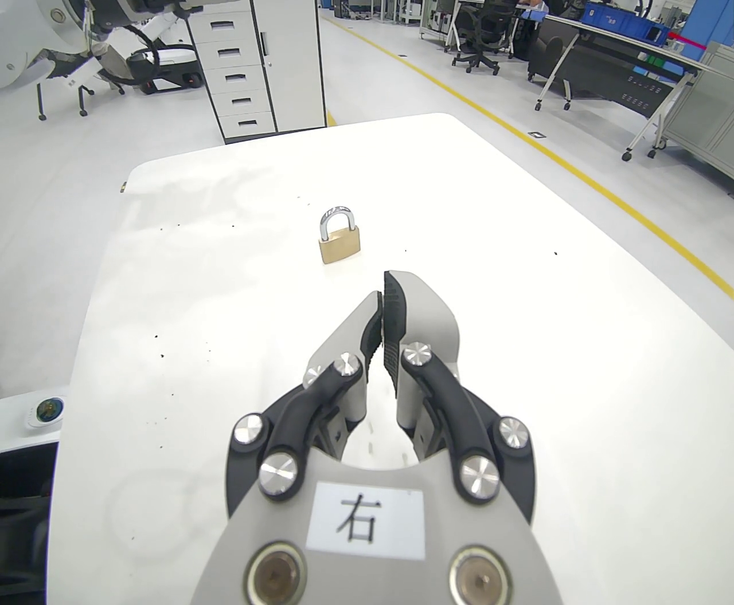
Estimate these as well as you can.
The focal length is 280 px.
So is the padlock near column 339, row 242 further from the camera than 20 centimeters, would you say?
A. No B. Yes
B
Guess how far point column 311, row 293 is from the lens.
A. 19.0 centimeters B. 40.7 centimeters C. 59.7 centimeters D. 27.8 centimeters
D
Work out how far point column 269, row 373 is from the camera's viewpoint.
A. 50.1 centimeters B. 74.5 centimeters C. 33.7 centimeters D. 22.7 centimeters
D
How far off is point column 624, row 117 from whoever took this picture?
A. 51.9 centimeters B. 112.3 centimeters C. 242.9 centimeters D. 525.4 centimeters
C
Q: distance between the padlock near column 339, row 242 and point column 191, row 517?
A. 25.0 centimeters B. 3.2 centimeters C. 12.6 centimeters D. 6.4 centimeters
A
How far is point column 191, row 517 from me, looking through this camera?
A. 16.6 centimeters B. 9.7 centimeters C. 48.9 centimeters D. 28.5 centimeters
A
